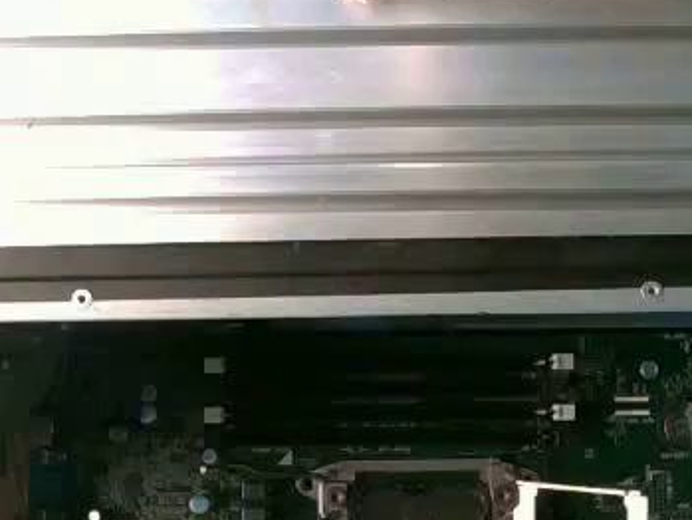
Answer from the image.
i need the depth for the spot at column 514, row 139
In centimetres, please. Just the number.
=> 37.0
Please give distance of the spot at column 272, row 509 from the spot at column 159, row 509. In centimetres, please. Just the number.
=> 4.9
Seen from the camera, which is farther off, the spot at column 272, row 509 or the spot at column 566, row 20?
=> spot at column 566, row 20
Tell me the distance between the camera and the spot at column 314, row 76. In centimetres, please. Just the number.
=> 38.5
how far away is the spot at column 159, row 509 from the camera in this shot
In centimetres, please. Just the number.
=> 33.2
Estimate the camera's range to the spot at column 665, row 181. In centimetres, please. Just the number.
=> 35.9
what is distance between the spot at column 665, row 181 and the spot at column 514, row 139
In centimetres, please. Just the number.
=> 7.3
